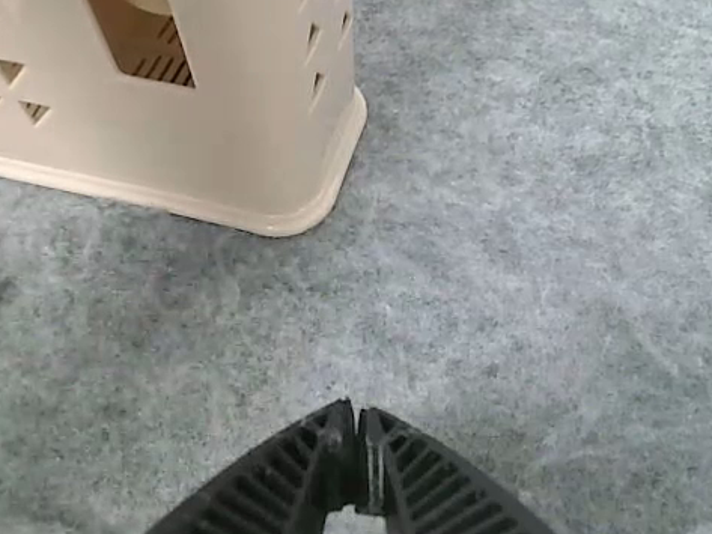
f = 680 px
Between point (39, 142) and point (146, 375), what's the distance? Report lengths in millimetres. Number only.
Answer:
79
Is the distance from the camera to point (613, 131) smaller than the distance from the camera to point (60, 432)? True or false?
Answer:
False
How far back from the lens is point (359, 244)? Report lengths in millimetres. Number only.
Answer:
211
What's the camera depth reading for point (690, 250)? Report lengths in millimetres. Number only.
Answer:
204
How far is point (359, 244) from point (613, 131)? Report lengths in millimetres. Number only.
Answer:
99
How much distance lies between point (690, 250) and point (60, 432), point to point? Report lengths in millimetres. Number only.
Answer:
188
